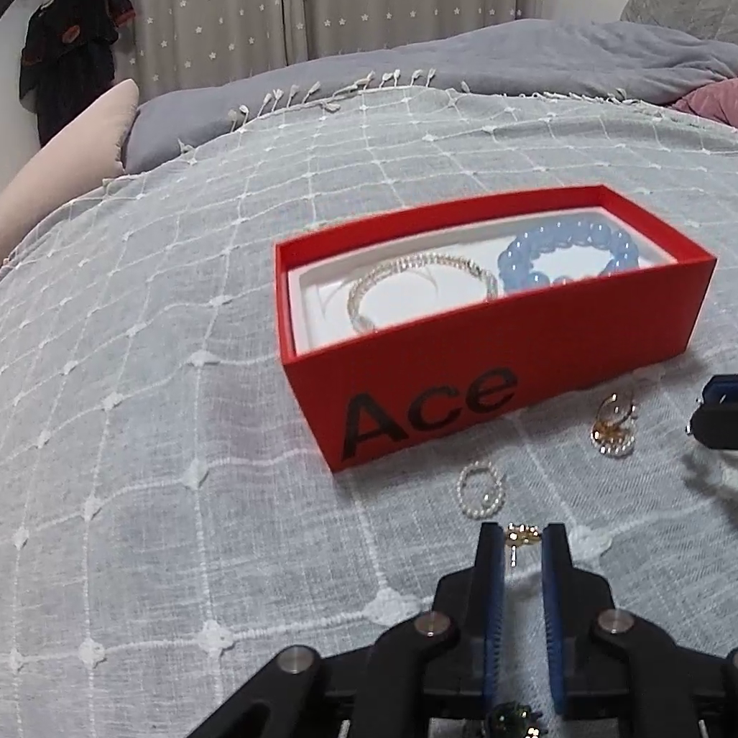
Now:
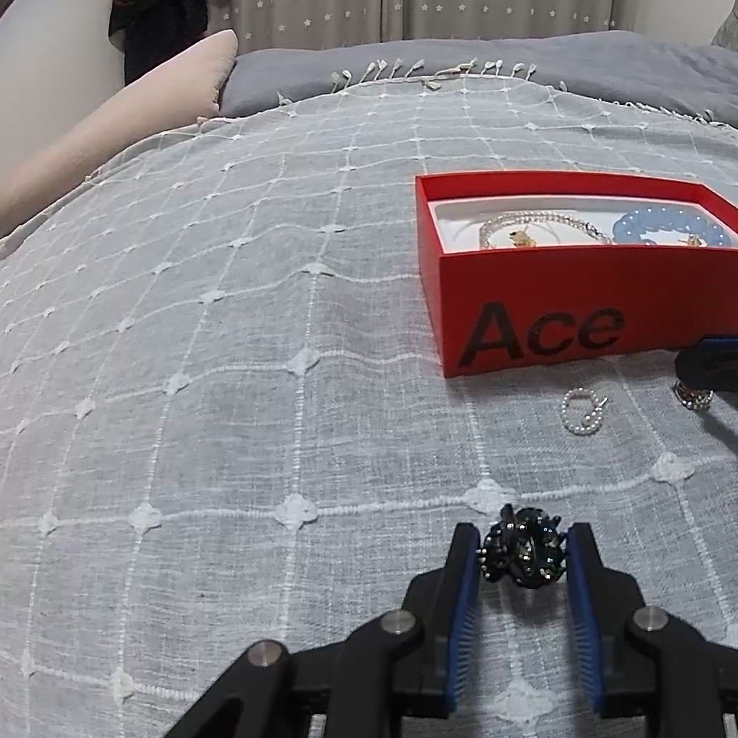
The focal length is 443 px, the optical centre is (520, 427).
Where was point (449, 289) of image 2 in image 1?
[306, 393]
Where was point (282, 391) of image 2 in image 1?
[182, 509]
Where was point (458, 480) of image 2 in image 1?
[355, 593]
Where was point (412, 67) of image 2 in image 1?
[309, 91]
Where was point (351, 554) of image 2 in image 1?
hidden
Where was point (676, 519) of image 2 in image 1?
hidden
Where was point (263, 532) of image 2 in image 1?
[191, 661]
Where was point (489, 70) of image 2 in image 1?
[387, 81]
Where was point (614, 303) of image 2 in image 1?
[500, 362]
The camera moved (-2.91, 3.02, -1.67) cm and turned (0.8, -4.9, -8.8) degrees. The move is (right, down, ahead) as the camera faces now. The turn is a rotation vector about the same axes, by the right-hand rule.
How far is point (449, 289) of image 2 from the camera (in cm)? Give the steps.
In image 1: (306, 393)
Lens distortion: too large to triangulate
Depth ~ 14.9 cm
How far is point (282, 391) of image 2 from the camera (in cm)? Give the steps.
In image 1: (182, 509)
Lens distortion: too large to triangulate
Depth ~ 16.9 cm
